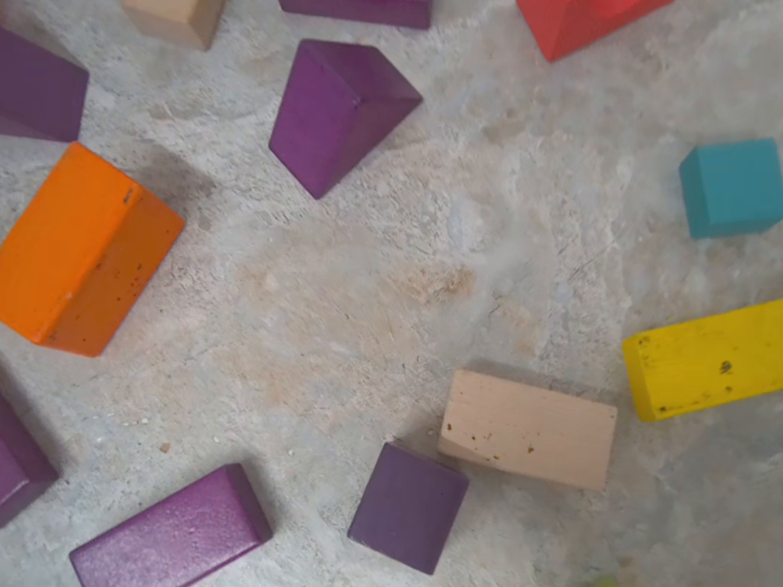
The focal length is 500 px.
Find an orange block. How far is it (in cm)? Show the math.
Location: (87, 244)
Opposite edges: (25, 336), (132, 180)
Size in pixels = √((132 − 25)² + (336 − 180)²) = 189 px
Real size ≈ 5.7 cm
Distance = focal length × real size ÷ size in pixels = 500 × 5.7 ÷ 189 = 15.1 cm
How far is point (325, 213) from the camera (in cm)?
19.2
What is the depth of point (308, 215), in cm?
19.2
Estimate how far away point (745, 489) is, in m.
0.187
